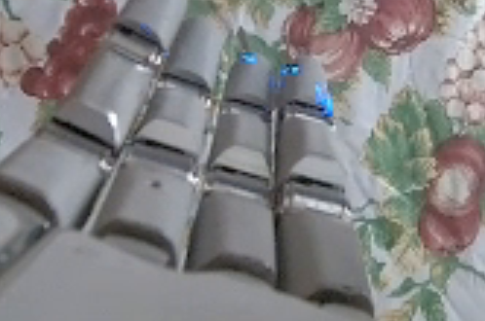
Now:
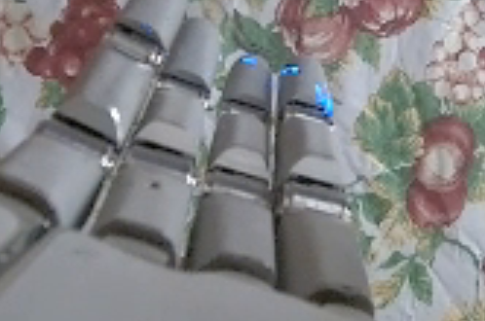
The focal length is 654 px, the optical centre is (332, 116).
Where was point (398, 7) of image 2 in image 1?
[409, 23]
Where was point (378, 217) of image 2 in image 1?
[389, 242]
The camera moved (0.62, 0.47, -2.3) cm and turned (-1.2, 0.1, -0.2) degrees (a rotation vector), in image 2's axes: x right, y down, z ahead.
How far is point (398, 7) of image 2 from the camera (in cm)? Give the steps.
Same point in image 1: (409, 23)
Lens distortion: small, but non-square pixels can throw off triangulation
Depth: about 56.1 cm
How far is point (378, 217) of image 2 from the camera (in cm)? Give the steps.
Same point in image 1: (389, 242)
Lens distortion: small, but non-square pixels can throw off triangulation
Depth: about 57.6 cm
